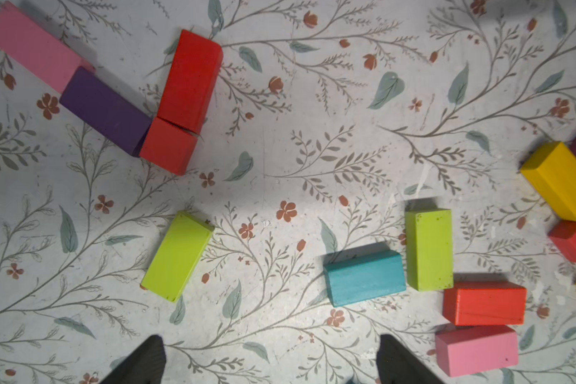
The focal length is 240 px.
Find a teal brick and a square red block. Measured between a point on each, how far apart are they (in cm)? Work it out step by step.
Teal brick: pixel (370, 276), depth ≈ 18.9 cm
Square red block: pixel (170, 144), depth ≈ 17.3 cm
Gap in the image plane ≈ 17.7 cm
Depth gap = 18.9 − 17.3 = 1.6 cm
Distance = √(gap in the image plane² + depth gap²) = √(17.7² + 1.6²) = 17.8 cm
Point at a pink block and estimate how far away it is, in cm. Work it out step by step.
Location: (38, 51)
Edges: (25, 67), (51, 34)
Apparent size = √((51 − 25)² + (67 − 34)²) = 42 px
Physical size ≈ 2.8 cm
Depth = focal length × physical size / apparent size = 240 × 2.8 / 42 = 16.0 cm
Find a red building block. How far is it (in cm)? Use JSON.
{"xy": [198, 56], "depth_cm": 17.0}
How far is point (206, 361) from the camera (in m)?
0.203
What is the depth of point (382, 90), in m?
0.192
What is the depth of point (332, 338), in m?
0.206
